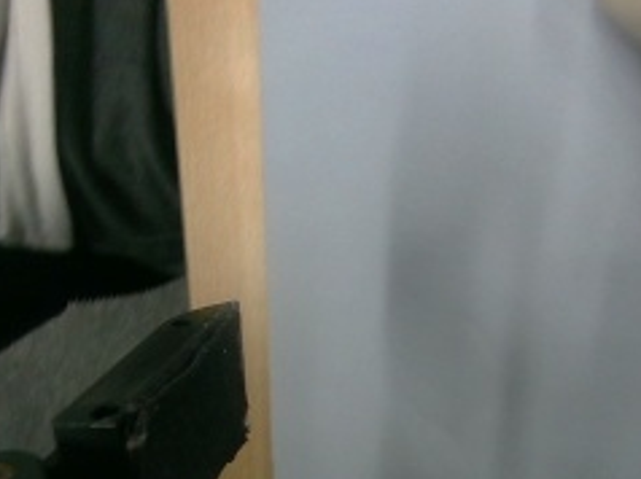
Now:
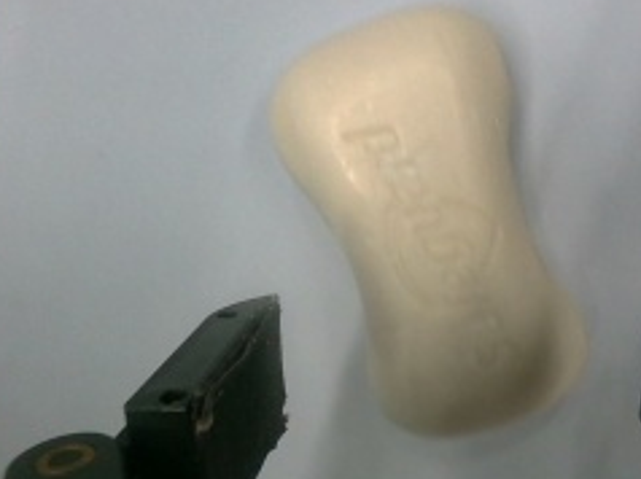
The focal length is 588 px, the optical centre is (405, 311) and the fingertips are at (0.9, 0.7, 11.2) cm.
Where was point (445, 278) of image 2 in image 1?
out of view
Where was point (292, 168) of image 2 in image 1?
[623, 18]
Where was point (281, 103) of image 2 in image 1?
out of view
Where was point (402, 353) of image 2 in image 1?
out of view
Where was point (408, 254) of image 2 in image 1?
out of view
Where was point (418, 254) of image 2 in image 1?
out of view
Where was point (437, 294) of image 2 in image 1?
out of view
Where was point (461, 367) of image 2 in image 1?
out of view
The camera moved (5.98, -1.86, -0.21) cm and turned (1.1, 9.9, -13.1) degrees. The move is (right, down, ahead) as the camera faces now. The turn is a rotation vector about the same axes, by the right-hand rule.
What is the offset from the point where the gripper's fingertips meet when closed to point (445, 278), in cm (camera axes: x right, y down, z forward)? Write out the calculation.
Match in image 1: out of view, so can't triangulate
Depth by eye ≈ 11.8 cm
Right of the camera = (x - centre x) × depth / focal length = (445 - 405) × 11.8 / 588 = 0.8 cm
Down from the camera = (y - centre y) × depth / focal length = (278 - 311) × 11.8 / 588 = -0.7 cm
Offset = (right, down, depth) - fingertips = (0.8, -0.7, 11.8) - (0.9, 0.7, 11.2) = (-0.1, -1.4, 0.6) cm
Between the fingers? maybe
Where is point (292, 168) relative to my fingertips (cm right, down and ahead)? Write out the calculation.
Match in image 1: (623, 18)
Lens distortion: small
Corrected for the turn = (623, 18) rotated by (-1.1, -9.9, 13.1) degrees = (567, 90)
Disparity in x = 567 - 292 = 275 px
Pixels from centre = 567 - 405 = 162 px
Depth = (focal length × move right - pixels from centre × move ahead) / disparity = (588 × 5.98 - 162 × (-0.21)) / 275 = (3516.24 - (-34.02)) / 275 = 3550.26 / 275 = 12.9 cm
Right of the camera = (x - centre x) × depth / focal length = (292 - 405) × 12.9 / 588 = -2.5 cm
Down from the camera = (y - centre y) × depth / focal length = (168 - 311) × 12.9 / 588 = -3.1 cm
Offset = (right, down, depth) - fingertips = (-2.5, -3.1, 12.9) - (0.9, 0.7, 11.2) = (-3.4, -3.8, 1.7) cm
Between the fingers? no
